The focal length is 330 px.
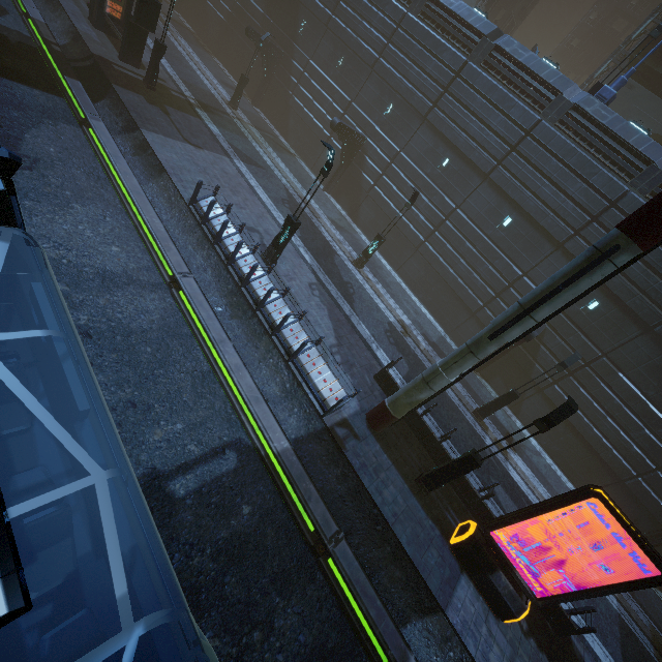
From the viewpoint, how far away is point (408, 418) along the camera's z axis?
45.1 feet

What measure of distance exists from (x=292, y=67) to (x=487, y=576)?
3564 centimetres

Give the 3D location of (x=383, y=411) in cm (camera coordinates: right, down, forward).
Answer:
(186, 285, 1177)

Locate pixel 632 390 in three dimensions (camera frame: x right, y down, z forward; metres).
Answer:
(15.81, 3.12, 17.36)

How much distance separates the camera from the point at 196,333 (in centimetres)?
1148

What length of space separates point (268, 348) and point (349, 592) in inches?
305

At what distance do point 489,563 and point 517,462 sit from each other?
8.63 meters

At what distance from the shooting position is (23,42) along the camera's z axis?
16.8 meters

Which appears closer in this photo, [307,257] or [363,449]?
[363,449]

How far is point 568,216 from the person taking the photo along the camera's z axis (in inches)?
711

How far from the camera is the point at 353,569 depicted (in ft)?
29.2

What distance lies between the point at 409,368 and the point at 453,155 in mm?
14546

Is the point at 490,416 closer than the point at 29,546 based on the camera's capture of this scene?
No

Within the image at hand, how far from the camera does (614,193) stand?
16.8m

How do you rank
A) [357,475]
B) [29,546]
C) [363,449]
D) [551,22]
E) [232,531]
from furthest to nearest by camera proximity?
[551,22] > [363,449] > [357,475] > [232,531] > [29,546]

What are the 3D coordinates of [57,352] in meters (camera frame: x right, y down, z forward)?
(-3.19, 0.25, 3.87)

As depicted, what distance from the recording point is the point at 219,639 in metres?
7.02

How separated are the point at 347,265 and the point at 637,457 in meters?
18.9

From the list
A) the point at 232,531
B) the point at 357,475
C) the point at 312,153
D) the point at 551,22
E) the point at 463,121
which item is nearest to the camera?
the point at 232,531

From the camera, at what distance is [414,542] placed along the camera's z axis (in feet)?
33.5

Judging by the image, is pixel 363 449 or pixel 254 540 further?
pixel 363 449

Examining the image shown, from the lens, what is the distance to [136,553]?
12.1ft

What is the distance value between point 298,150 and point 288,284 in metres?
19.5
